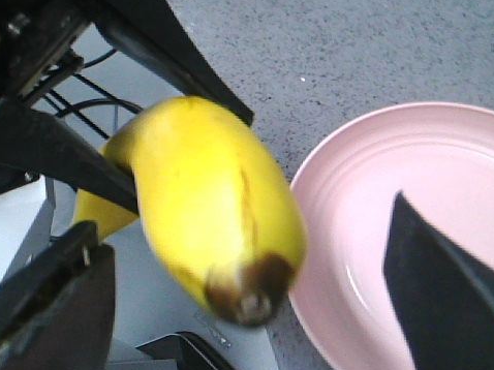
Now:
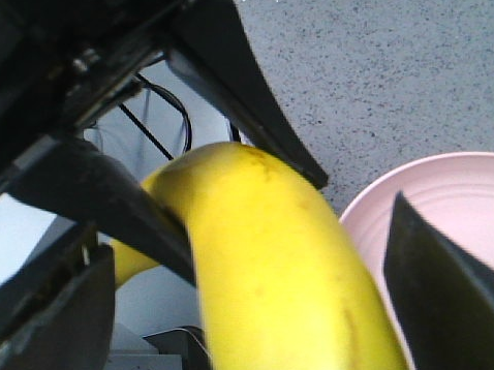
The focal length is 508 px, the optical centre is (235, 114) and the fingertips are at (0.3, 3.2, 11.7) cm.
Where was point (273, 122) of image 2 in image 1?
[198, 69]
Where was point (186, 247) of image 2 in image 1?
[132, 184]
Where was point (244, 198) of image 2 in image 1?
[172, 125]
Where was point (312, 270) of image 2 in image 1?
[217, 150]
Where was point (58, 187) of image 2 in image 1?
[10, 141]
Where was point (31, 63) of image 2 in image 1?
out of view
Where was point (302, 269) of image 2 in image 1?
[209, 150]
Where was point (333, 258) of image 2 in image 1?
[235, 144]
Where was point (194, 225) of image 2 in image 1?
[135, 158]
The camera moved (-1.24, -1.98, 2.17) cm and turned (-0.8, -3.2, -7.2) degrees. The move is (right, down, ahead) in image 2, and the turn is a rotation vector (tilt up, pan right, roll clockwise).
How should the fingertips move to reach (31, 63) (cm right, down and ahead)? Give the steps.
Match in image 1: out of view, so can't triangulate
Depth ~ 14.4 cm
Right of the camera = (x - centre x) * depth / focal length = (31 - 235) * 14.4 / 508 = -5.8 cm
Down from the camera = (y - centre y) * depth / focal length = (63 - 114) * 14.4 / 508 = -1.4 cm
Offset = (right, down, depth) - fingertips = (-5.8, -1.4, 14.4) - (0.3, 3.2, 11.7) = (-6.1, -4.6, 2.7) cm
Between the fingers? no
